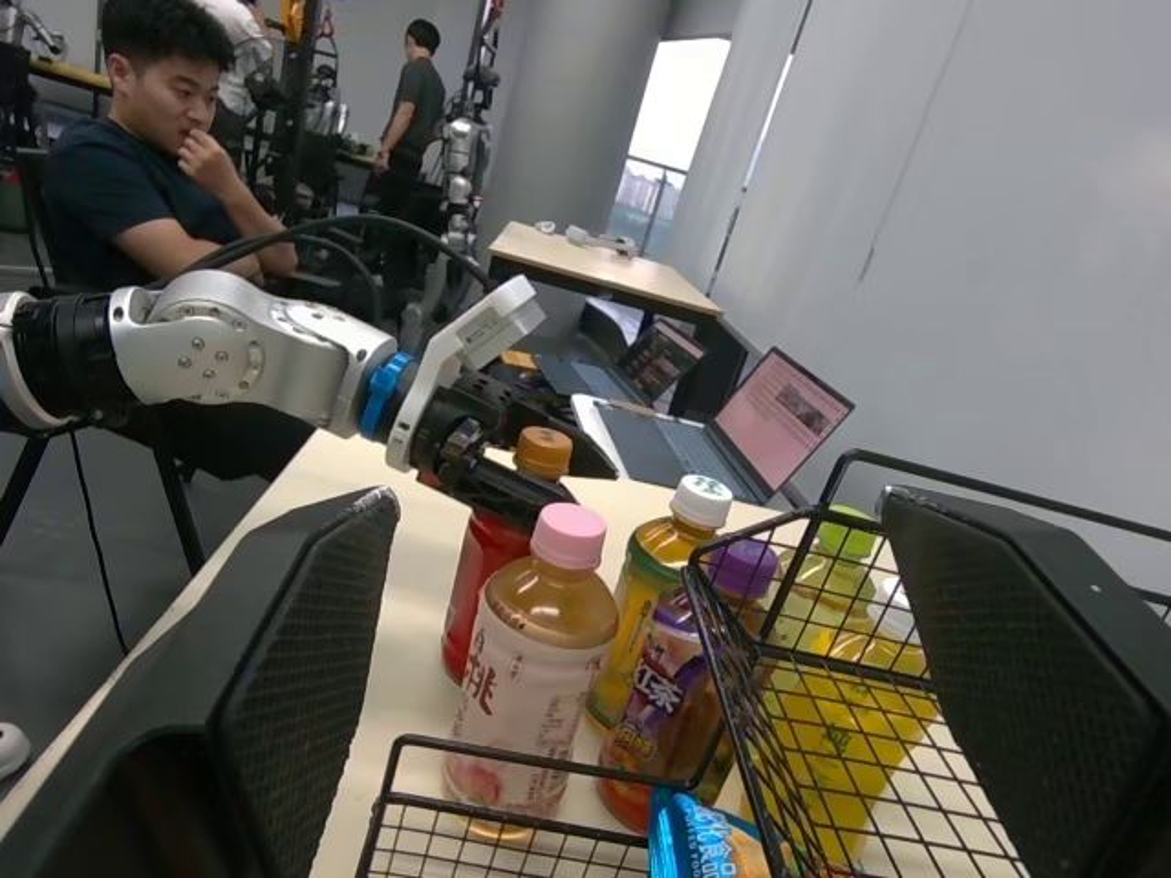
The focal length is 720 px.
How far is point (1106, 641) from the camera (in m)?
0.063
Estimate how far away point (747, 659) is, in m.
0.249
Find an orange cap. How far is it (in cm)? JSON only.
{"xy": [542, 449], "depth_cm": 36.9}
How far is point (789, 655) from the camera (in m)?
0.255
